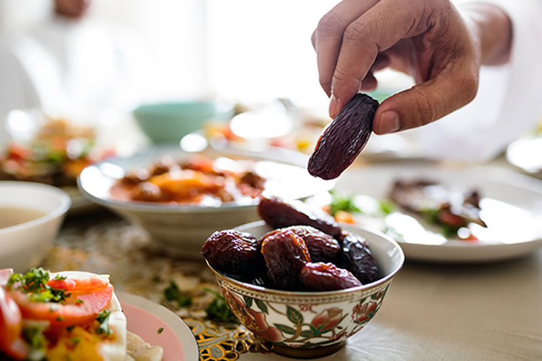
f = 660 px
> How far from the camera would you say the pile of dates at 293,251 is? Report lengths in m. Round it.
0.37 m
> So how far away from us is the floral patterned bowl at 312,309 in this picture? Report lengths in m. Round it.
0.36 m
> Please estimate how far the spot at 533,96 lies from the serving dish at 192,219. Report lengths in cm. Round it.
43 cm
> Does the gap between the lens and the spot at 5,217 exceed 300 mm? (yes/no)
yes
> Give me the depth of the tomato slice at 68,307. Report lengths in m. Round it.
0.34 m
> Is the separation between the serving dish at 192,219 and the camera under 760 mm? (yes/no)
yes
